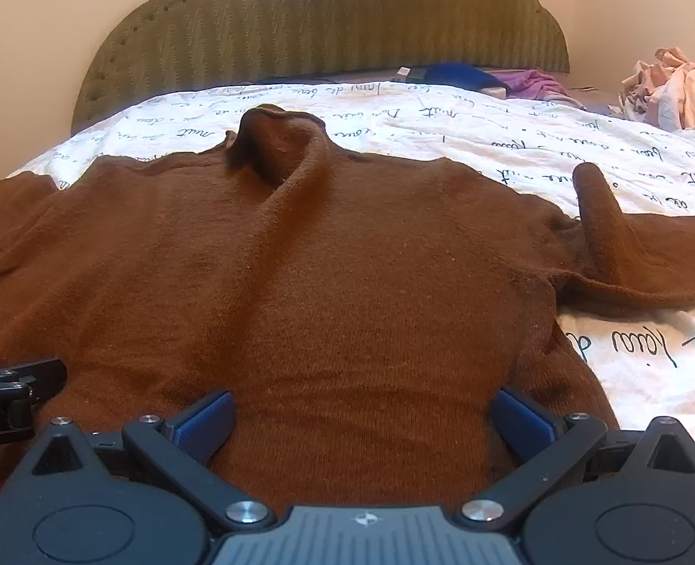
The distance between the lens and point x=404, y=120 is 40 cm.
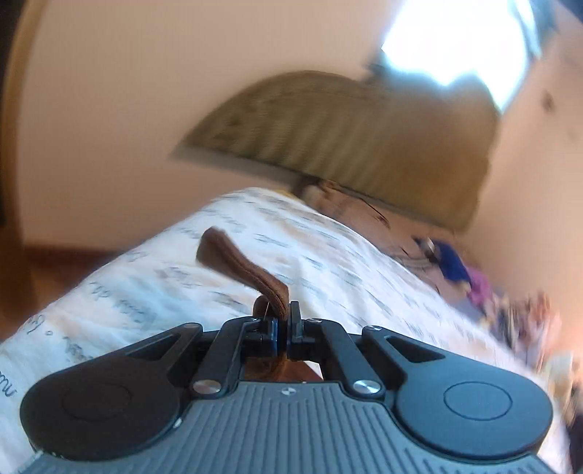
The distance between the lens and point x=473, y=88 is 80 cm.
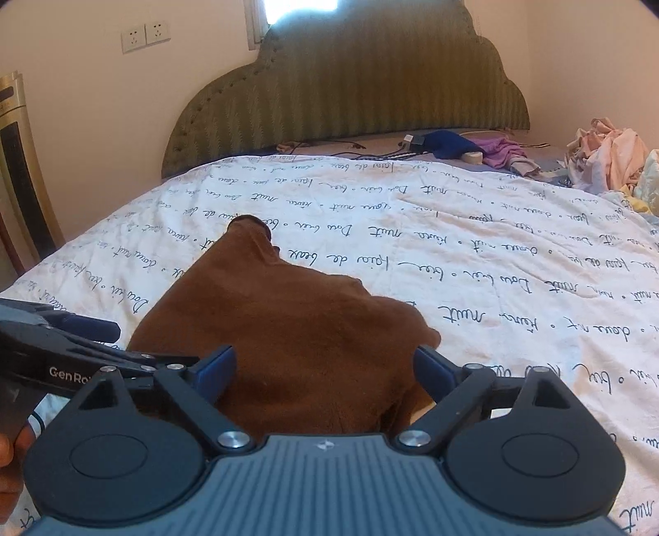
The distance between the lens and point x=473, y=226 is 38 cm.
